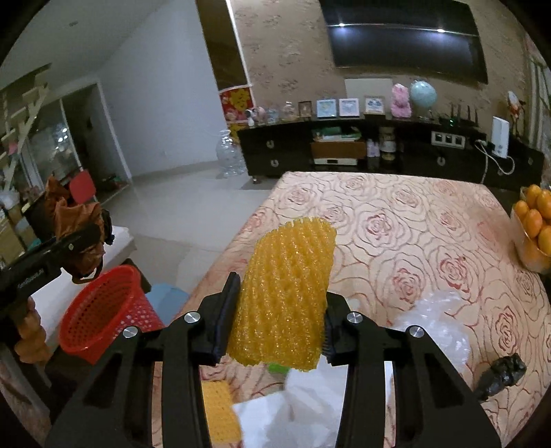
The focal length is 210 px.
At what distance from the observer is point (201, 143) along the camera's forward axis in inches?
84.76

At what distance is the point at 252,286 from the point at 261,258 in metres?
0.020

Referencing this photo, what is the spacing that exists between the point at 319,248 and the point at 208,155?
2.386 metres

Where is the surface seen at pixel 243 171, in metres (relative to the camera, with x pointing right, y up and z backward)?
(-0.281, 0.516, -1.938)

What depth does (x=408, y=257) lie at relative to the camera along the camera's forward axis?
0.941ft

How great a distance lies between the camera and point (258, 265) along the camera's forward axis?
4.37 inches

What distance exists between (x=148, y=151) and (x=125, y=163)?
0.892m

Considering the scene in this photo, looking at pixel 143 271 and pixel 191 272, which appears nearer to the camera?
pixel 191 272

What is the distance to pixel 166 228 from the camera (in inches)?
55.75

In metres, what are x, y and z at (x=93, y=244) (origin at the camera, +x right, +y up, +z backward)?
(-0.162, -0.016, -0.140)

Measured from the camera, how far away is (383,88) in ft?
3.817

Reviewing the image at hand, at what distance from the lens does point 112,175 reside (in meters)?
3.237

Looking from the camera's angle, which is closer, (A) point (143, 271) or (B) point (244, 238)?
(B) point (244, 238)

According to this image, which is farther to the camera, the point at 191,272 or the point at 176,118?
the point at 176,118

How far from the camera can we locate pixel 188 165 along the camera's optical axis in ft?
7.896

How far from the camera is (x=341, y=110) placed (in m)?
1.126

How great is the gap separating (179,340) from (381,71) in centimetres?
176.5

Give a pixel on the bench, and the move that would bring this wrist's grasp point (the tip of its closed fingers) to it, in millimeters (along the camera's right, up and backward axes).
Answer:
(430,241), offset (273, 11, -169)
